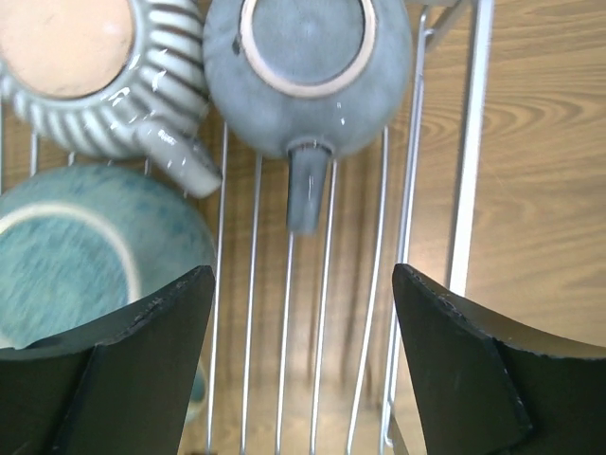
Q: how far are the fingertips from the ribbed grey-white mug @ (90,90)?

11.4 centimeters

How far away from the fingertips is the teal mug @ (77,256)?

9.3 centimeters

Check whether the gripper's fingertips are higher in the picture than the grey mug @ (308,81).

no

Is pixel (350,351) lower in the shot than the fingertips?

yes

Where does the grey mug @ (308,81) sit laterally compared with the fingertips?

0.4 centimeters to the right

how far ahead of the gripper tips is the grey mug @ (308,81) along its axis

5.3 centimeters

